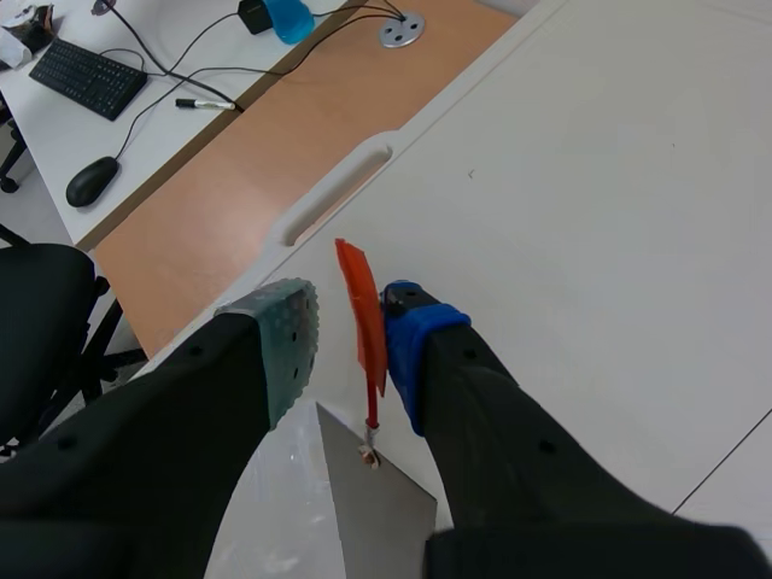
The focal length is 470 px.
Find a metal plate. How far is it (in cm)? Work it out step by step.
Pixel: (395, 35)
Edge pixels: (380, 41), (423, 20)
Apparent size = √((423 - 380)² + (41 - 20)²) = 48 px
Real size ≈ 7.5 cm
Distance = focal length · real size / apparent size = 470 · 7.5 / 48 = 73.4 cm
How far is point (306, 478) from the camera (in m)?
0.267
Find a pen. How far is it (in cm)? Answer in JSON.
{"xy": [183, 103], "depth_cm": 82.5}
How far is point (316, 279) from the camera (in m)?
0.318
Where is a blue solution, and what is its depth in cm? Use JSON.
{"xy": [298, 27], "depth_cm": 79.6}
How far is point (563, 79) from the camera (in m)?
0.323
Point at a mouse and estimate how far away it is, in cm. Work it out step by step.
Pixel: (87, 186)
Edge pixels: (69, 203), (114, 158)
Apparent size = √((114 - 69)² + (203 - 158)²) = 64 px
Real size ≈ 10.7 cm
Distance = focal length · real size / apparent size = 470 · 10.7 / 64 = 78.6 cm
